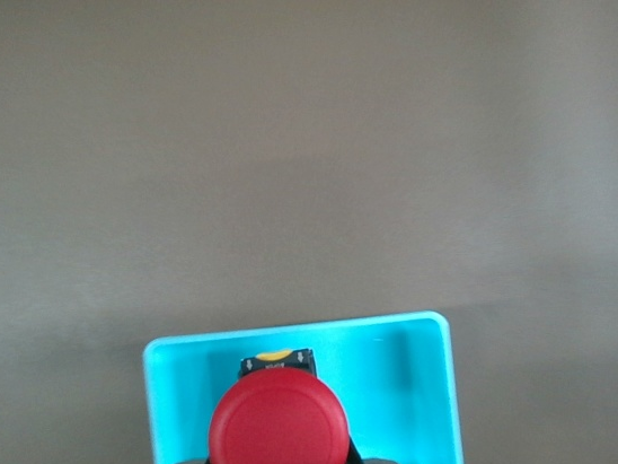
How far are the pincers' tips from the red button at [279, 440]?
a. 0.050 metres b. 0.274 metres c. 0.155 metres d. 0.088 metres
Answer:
a
